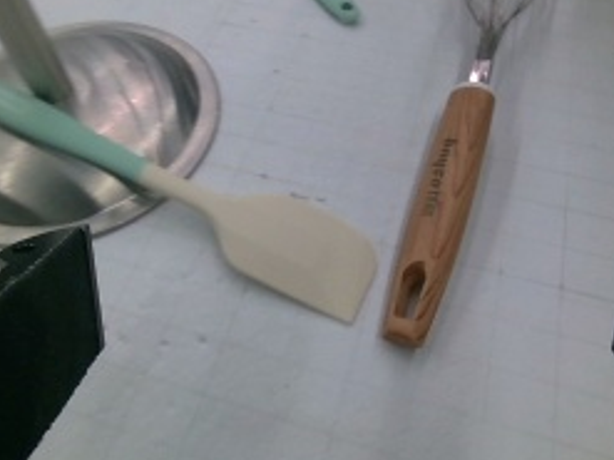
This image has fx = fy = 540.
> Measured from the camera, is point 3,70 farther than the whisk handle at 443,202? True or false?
True.
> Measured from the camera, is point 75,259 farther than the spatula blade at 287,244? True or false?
False.
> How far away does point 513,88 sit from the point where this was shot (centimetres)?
Roughly 27.3 centimetres.
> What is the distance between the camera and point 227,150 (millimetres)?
Roughly 254 millimetres.
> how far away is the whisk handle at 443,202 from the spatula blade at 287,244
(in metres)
Roughly 0.064 metres.
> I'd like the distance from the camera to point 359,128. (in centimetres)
Roughly 26.0 centimetres.
